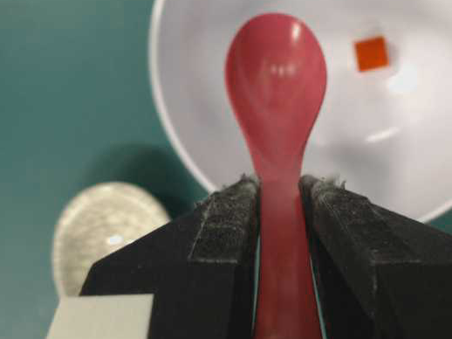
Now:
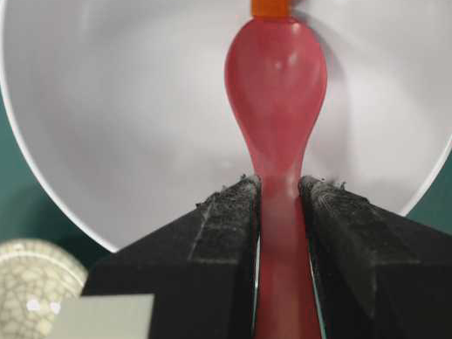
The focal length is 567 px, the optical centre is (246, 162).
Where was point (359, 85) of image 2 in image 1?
[425, 98]
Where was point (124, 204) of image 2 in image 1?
[220, 158]
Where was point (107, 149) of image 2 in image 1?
[211, 113]
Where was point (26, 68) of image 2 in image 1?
[168, 31]
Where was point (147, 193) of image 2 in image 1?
[237, 155]
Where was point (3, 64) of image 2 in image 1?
[155, 22]
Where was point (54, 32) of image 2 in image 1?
[191, 9]
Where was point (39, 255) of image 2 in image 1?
[129, 200]
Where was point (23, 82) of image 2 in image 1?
[164, 41]
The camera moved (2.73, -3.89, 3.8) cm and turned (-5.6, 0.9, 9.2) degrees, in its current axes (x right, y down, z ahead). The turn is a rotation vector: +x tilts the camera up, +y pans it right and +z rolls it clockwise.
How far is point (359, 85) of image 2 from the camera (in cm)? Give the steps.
In image 1: (425, 98)
Lens distortion: small
Without the rotation = (425, 98) rotated by (5.6, -0.9, -9.2) degrees = (401, 14)
Shift in y = 14 - 85 = -71 px
Pixels from centre = 14 - 162 = -148 px
Depth = (focal length × move down - pixels from centre × move ahead) / shift = (567 × (-3.89) - (-148) × 3.8) / (-71) = (-2205.63 - (-562.4)) / (-71) = -1643.23 / (-71) = 23.1 cm
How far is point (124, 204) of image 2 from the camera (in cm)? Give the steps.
In image 1: (220, 158)
Lens distortion: small
Without the rotation = (220, 158) rotated by (5.6, -0.9, -9.2) degrees = (206, 108)
Shift in y = 108 - 204 = -96 px
Pixels from centre = 108 - 162 = -54 px
Depth = (focal length × move down - pixels from centre × move ahead) / shift = (567 × (-3.89) - (-54) × 3.8) / (-96) = (-2205.63 - (-205.2)) / (-96) = -2000.43 / (-96) = 20.8 cm
